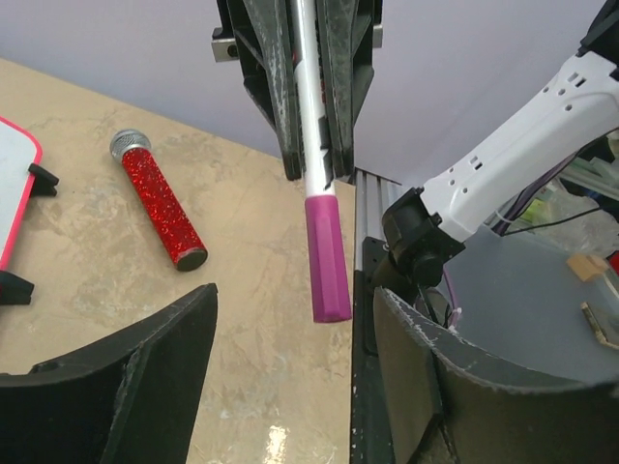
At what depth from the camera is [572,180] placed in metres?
1.100

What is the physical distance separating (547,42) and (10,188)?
0.721 meters

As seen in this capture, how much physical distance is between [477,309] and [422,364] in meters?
0.526

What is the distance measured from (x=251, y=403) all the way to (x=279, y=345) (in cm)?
7.0

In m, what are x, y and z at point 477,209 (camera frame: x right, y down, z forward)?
(0.165, -0.026, 0.384)

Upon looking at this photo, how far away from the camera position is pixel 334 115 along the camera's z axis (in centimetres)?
11.7

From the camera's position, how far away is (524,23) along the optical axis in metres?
0.538

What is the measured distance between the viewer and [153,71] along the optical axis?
627mm

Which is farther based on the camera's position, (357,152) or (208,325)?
(357,152)

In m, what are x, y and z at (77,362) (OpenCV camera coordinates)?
(-0.049, 0.026, 0.077)

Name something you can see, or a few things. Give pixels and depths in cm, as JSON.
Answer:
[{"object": "pink cap", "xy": [326, 255], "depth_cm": 11.4}]

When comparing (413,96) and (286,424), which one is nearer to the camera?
(286,424)

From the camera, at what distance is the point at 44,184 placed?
0.424 m

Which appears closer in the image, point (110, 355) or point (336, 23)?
point (110, 355)

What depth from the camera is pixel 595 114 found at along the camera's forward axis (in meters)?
0.316

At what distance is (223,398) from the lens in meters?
0.349

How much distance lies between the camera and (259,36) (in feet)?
0.399

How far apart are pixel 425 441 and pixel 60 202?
1.597 ft
